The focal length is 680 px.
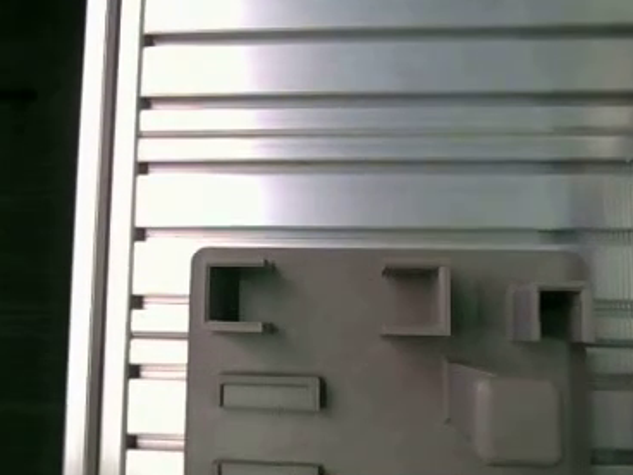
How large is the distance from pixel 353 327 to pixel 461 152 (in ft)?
0.387

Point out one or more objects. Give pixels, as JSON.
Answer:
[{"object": "gray tray", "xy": [389, 343]}]

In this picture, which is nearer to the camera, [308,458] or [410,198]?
[308,458]

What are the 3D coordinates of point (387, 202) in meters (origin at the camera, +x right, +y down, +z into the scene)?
(0.040, -0.020, 0.393)

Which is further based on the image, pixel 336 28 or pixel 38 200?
pixel 38 200

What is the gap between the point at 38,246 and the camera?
4.162 feet

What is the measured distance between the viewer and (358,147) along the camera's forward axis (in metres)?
0.398

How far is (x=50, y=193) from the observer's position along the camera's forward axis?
128.0cm

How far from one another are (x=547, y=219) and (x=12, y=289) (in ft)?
3.703

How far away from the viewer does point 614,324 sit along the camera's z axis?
0.378m

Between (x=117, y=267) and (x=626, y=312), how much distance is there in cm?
28.8

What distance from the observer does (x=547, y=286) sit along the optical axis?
338 millimetres

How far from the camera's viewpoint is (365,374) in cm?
37.4

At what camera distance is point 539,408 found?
0.233 metres

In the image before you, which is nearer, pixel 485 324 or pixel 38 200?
pixel 485 324

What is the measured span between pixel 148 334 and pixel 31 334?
0.967 metres

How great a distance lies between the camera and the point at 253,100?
405 millimetres

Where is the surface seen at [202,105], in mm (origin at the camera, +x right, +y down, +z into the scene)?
(-69, -79, 407)
